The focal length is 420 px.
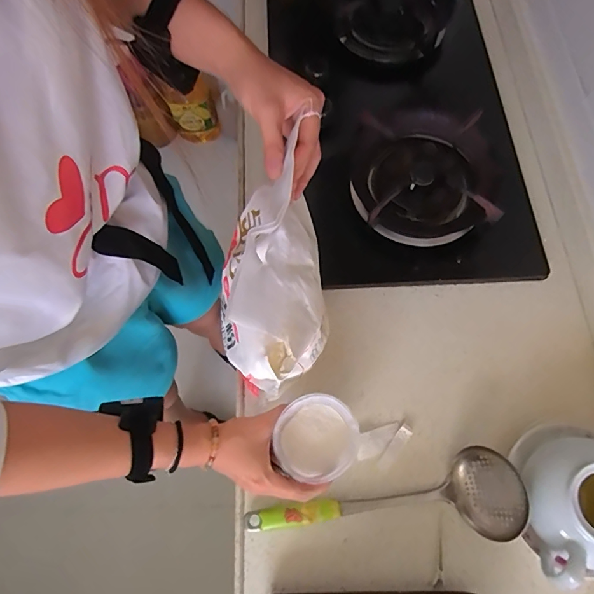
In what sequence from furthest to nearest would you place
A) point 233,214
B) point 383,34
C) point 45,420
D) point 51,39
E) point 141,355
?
point 233,214 → point 383,34 → point 141,355 → point 45,420 → point 51,39

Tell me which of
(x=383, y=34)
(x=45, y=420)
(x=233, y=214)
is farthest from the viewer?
(x=233, y=214)

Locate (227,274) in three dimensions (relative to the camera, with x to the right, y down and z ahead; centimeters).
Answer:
(-7.0, -2.3, 42.4)

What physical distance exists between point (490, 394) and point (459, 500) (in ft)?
0.510

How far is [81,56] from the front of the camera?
0.859 ft

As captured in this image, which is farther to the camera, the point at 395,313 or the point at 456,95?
the point at 456,95

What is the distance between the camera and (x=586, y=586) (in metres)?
0.511

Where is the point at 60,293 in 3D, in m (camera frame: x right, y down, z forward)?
(-0.180, -0.003, 0.318)

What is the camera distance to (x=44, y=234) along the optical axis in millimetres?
282

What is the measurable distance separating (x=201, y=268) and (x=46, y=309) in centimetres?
34.5

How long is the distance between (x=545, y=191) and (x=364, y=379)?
0.450 metres

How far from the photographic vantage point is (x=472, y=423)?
0.590m

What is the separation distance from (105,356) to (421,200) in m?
0.519

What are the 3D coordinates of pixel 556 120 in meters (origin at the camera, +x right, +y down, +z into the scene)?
(0.429, -0.292, 0.691)

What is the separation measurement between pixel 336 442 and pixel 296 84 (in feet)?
1.277

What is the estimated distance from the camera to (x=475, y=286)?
2.136 ft

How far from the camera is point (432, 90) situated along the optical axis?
2.915 feet

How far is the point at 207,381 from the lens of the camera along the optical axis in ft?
4.352

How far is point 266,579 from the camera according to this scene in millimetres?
520

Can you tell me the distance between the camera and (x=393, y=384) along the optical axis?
60.6 cm

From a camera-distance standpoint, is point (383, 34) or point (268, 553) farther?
point (383, 34)

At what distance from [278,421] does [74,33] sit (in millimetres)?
400

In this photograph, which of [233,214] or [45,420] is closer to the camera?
[45,420]
